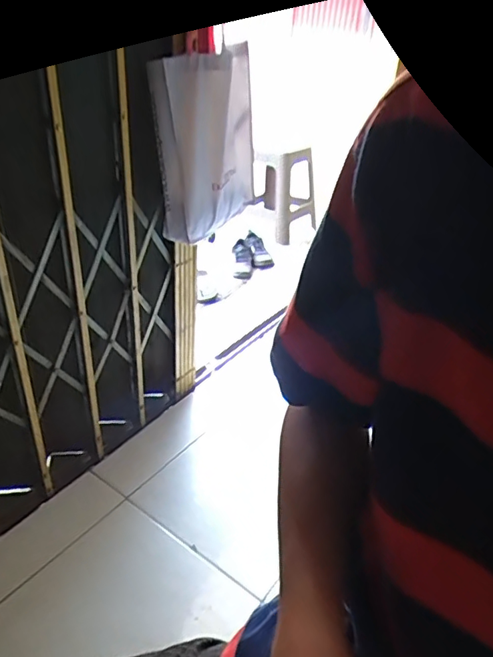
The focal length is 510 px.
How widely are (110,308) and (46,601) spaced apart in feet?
2.08

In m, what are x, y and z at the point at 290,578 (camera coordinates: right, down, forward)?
(0.026, 0.147, 0.301)

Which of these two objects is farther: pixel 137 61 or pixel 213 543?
pixel 213 543

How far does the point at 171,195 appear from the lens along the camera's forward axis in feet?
3.63

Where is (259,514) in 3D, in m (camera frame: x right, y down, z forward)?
(0.035, 0.497, 1.370)

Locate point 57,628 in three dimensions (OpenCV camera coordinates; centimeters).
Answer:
(-38.0, 60.5, 103.2)

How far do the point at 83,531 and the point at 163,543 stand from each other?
0.19m

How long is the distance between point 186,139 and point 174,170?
6.9cm

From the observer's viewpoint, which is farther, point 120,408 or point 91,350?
point 120,408

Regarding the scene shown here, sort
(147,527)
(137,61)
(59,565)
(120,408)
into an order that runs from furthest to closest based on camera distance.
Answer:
(120,408), (147,527), (59,565), (137,61)

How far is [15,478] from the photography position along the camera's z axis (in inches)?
45.21

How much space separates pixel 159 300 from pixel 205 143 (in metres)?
0.42

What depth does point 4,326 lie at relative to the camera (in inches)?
38.30

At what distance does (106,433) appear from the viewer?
1.43m

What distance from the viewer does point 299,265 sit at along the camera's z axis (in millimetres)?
2678

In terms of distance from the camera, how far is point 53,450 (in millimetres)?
1263

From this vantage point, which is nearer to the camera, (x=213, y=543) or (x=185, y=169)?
(x=185, y=169)

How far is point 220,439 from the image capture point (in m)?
1.49

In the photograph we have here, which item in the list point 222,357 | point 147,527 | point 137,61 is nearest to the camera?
point 137,61

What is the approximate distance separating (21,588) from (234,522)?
51.3 centimetres

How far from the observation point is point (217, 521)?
1.30m

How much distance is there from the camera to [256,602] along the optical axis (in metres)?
1.07

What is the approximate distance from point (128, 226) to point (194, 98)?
0.30 meters
